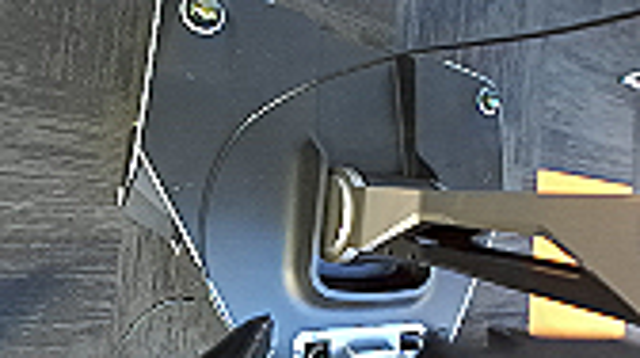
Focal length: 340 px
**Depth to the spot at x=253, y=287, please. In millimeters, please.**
429 mm.

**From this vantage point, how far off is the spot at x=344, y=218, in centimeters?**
40.5 cm.

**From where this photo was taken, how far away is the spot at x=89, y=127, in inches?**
23.9 in.

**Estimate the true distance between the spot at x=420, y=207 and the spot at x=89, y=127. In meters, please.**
0.591 m.

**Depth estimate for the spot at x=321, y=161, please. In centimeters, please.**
44.9 cm.

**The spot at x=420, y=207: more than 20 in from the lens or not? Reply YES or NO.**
NO.

